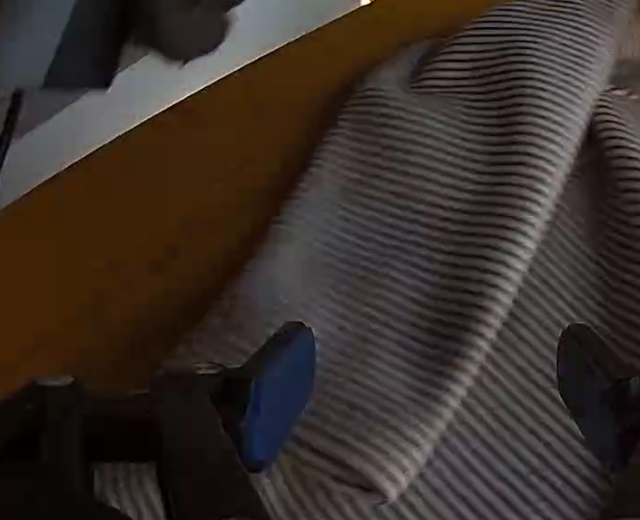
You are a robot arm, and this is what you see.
Operator: Estimate depth: the striped garment near (516, 181).
Robot: about 20.1 cm
Operator: Give me the depth of point (299, 8).
Robot: about 69.7 cm
Operator: Tell me how far into the scene the wooden table near (135, 217) sits, measured from the camera.
Robot: about 27.1 cm
Operator: In this photo, does point (460, 337) lie less than 13 cm from the point the shot was taken from? Write 1 for yes and 0 for no.
Robot: 0
Operator: Does point (495, 499) lie beyond 10 cm of the camera? Write 1 for yes and 0 for no.
Robot: 1
Operator: Which of these two is further from the camera: point (435, 275), point (587, 23)?
Robot: point (587, 23)
